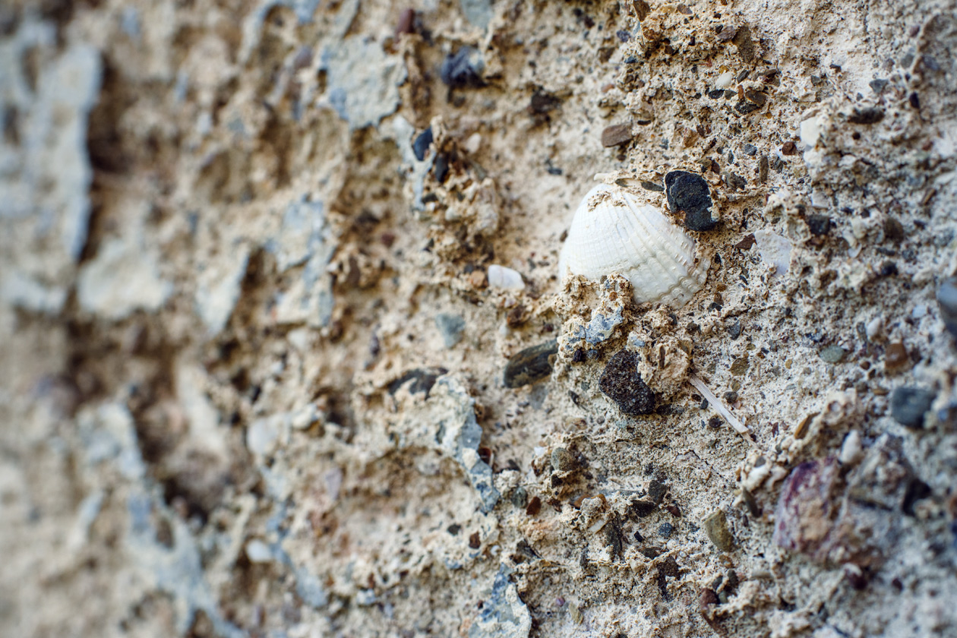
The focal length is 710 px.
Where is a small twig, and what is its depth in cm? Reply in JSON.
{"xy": [720, 406], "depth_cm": 11.1}
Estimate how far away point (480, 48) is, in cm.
13.7
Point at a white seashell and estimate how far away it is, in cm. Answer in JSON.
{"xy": [630, 247], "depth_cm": 11.1}
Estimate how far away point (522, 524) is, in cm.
12.0
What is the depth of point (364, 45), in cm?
14.6
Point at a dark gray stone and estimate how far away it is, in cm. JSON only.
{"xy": [626, 384], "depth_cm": 11.3}
